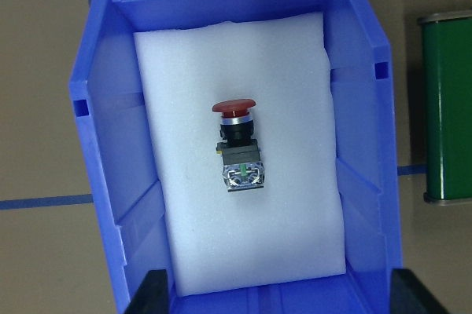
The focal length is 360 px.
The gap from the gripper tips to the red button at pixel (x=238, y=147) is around 163mm.
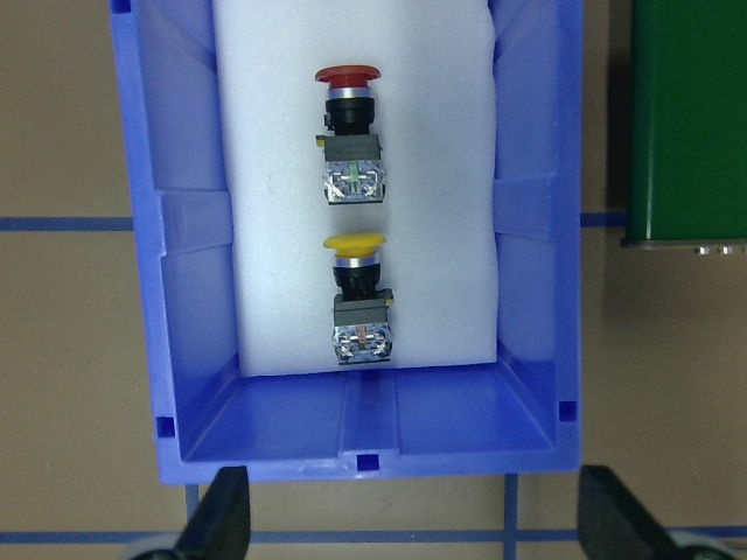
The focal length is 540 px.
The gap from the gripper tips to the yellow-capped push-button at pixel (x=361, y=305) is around 170mm.
